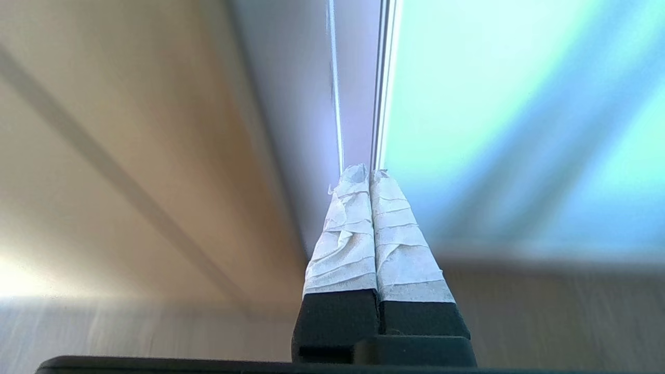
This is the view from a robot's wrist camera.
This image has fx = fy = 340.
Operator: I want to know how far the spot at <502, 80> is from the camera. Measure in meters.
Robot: 0.374
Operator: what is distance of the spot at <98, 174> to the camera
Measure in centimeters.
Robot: 40.9
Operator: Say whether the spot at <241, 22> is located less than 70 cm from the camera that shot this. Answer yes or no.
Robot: yes
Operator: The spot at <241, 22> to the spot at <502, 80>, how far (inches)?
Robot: 11.0
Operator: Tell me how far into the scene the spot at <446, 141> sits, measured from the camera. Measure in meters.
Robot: 0.460
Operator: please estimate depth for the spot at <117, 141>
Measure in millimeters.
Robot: 374
